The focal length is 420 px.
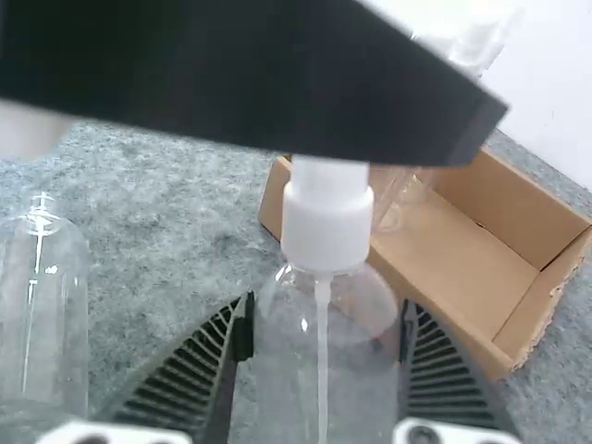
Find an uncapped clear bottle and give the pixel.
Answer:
(42, 306)

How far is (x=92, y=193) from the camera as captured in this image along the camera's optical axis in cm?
25.3

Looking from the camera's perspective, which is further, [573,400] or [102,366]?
[573,400]

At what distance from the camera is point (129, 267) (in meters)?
0.226

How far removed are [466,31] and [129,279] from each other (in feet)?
0.688

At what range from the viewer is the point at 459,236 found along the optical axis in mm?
317

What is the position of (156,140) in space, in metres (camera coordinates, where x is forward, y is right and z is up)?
(0.301, -0.107, 0.060)

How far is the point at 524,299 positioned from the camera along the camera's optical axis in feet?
0.930

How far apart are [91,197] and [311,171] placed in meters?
0.203

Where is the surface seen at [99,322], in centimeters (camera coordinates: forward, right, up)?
(20.2, -9.9, -4.8)

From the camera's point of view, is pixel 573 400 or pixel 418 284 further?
pixel 573 400

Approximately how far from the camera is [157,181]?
0.274m

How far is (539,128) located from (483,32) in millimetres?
292

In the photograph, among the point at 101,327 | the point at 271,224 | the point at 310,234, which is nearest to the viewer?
the point at 310,234

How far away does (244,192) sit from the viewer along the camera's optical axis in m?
0.288

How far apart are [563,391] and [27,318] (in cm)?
29.3

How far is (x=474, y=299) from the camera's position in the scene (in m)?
0.278

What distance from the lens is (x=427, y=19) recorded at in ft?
0.551
